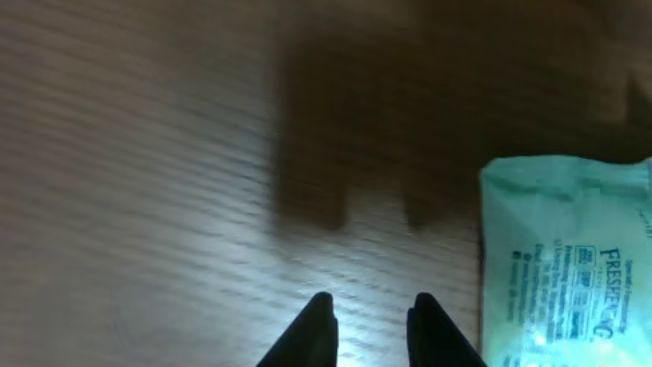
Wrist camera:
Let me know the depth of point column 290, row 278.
Roughly 0.117 m
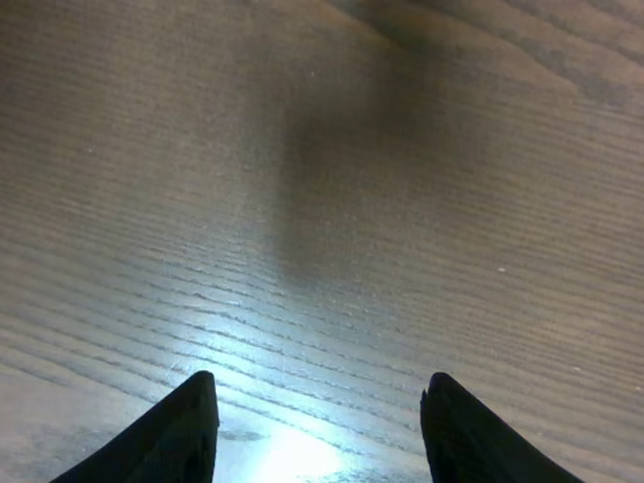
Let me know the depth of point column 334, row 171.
Roughly 0.189 m
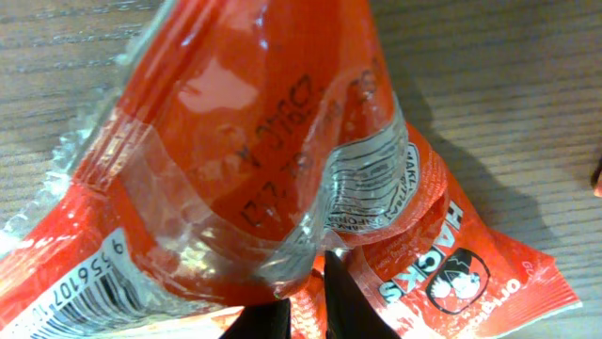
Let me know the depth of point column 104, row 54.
Roughly 0.077 m
